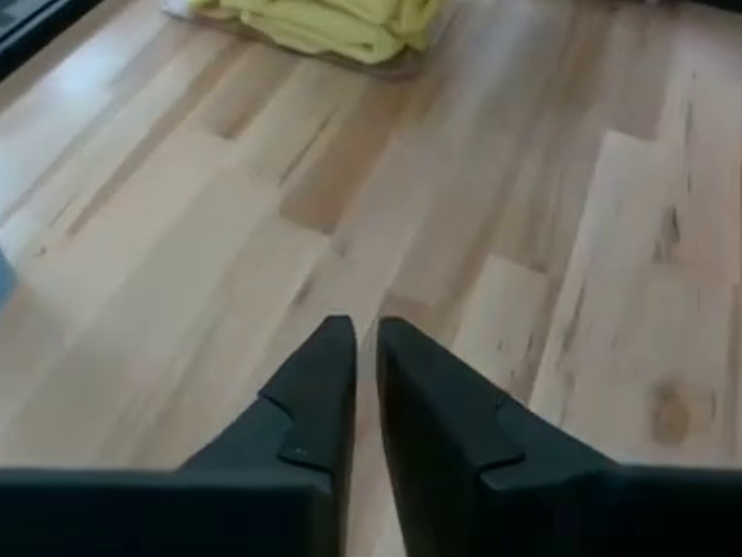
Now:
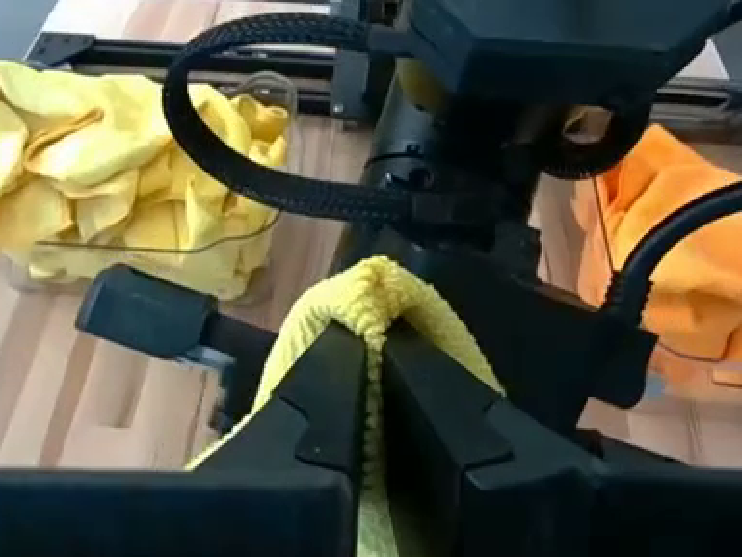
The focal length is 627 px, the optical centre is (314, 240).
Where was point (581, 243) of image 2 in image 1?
out of view
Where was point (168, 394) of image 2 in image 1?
[283, 123]
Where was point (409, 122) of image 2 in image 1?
moved
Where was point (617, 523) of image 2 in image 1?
on the gripper
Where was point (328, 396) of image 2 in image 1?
on the gripper
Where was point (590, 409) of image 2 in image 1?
out of view
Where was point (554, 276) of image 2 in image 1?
out of view
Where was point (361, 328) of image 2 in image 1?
moved
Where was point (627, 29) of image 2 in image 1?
moved
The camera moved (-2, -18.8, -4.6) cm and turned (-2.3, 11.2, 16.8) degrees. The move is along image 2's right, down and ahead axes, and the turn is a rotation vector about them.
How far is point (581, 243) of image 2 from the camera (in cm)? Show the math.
Same point in image 1: out of view, so can't triangulate
Estimated depth ≈ 53.3 cm
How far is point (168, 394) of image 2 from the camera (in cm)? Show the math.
Same point in image 1: (283, 123)
Lens distortion: small
Corrected for the turn = (283, 123) rotated by (2.3, -11.2, -16.8) degrees = (120, 125)
Shift in y = 125 - 394 = -269 px
Pixels from centre = 125 - 240 = -115 px
Depth = (focal length · move down - pixels from centre · move ahead) / shift = (627 · (-18.8) - (-115) · (-4.6)) / (-269) = (-11787.6 - 529) / (-269) = -12316.6 / (-269) = 45.8 cm
